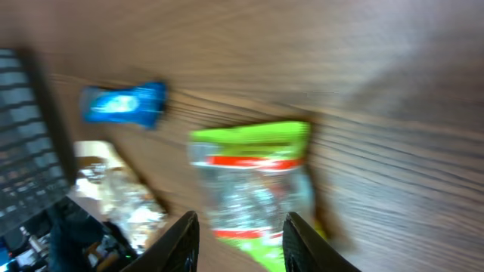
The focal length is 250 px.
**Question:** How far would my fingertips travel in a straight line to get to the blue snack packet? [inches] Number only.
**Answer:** 9.6

